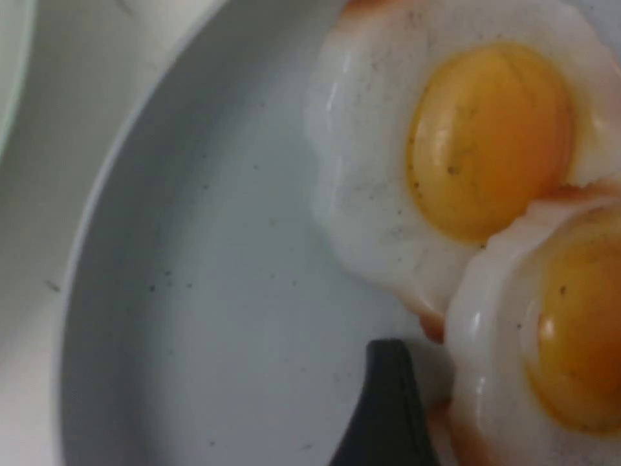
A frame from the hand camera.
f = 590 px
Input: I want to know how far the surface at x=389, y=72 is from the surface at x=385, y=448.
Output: That's roughly 0.066 m.
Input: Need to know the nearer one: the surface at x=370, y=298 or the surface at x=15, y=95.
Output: The surface at x=15, y=95 is nearer the lens.
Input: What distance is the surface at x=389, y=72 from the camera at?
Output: Close to 0.109 m.
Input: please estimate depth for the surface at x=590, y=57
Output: It's 0.119 m away.
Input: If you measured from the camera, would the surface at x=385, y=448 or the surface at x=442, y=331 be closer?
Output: The nearer one is the surface at x=385, y=448.
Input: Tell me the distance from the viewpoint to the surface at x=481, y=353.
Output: The surface at x=481, y=353 sits about 0.105 m away.
